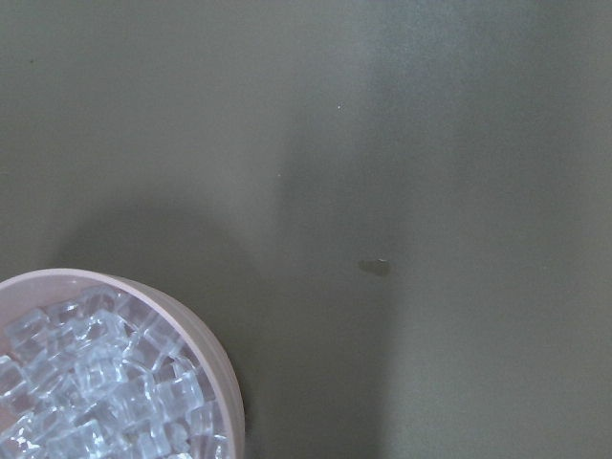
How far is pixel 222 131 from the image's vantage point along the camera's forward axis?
0.33 m

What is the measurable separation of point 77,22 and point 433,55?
0.929 ft

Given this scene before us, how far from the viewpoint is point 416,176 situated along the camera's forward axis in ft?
1.00

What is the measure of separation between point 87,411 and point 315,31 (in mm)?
300

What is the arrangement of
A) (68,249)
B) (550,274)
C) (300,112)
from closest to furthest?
(550,274), (300,112), (68,249)

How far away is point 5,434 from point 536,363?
35.3cm

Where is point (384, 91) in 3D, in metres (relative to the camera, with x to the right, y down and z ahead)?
(0.055, -0.096, 0.312)

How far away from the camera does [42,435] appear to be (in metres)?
0.28

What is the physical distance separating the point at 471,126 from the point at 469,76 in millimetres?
35

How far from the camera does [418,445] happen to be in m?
0.30

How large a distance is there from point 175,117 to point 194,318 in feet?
0.52

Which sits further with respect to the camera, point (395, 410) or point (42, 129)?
point (42, 129)

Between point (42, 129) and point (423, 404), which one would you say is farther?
point (42, 129)

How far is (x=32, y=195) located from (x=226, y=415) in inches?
10.14

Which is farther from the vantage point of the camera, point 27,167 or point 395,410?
point 27,167

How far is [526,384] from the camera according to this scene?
289mm

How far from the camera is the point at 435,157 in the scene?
0.30 m

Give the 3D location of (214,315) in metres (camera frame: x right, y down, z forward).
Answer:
(-0.069, 0.065, 0.330)

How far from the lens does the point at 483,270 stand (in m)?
0.30

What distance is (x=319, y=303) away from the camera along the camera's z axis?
1.035ft

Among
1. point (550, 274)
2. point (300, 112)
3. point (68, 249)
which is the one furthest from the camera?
point (68, 249)

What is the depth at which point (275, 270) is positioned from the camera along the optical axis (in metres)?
0.32

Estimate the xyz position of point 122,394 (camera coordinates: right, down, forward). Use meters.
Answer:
(-0.116, 0.105, 0.277)
